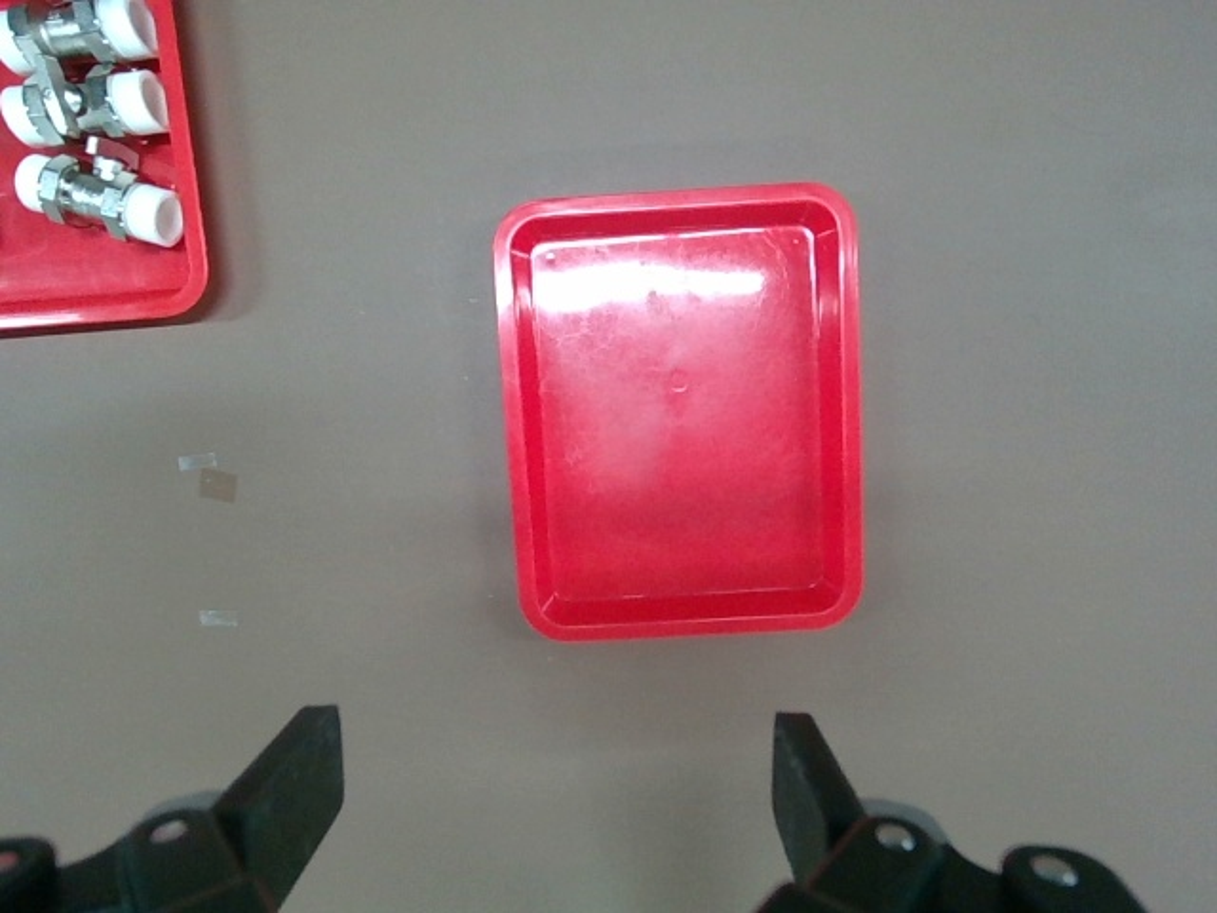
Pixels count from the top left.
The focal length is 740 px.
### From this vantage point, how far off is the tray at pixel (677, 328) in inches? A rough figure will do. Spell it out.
Twenty-two inches

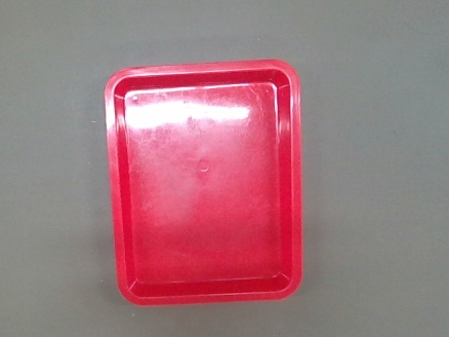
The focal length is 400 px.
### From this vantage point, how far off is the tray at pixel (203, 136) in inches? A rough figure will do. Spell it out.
Twenty-two inches

